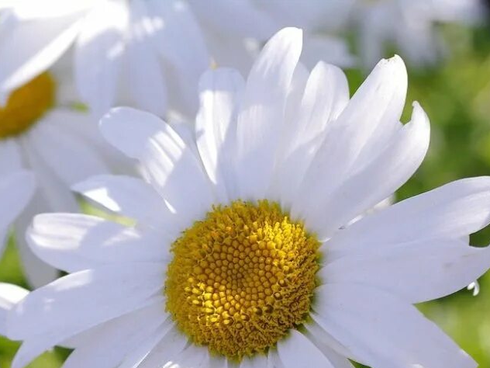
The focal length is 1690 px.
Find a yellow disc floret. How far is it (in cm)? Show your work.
Position in the image: (242, 279)
Endpoints: (189, 337), (294, 222)
Span in the image = √((294 − 189)² + (337 − 222)²) = 156 px
Actual span ≈ 2.4 cm
Depth = focal length × actual span / span in the image = 1690 × 2.4 / 156 = 26.0 cm
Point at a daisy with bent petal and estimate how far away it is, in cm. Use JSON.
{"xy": [260, 293], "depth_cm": 25.9}
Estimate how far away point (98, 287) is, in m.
0.27
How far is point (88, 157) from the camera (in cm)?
32.1
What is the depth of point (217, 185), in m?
0.27
